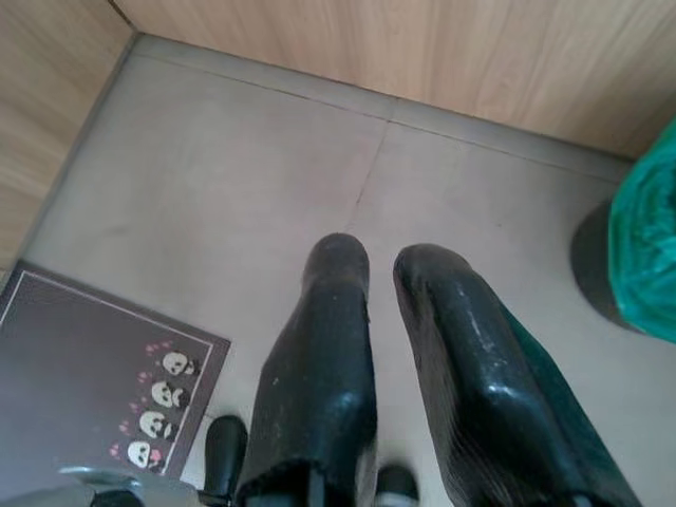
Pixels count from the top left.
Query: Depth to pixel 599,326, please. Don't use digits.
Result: sixty-six centimetres
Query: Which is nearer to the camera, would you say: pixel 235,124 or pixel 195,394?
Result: pixel 195,394
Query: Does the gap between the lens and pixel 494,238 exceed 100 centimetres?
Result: no
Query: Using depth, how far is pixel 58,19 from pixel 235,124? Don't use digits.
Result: thirty-three centimetres
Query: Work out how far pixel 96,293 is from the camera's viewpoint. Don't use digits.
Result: seventy-eight centimetres
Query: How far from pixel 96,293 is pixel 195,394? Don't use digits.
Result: twenty-eight centimetres
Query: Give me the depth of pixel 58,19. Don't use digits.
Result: seventy-four centimetres
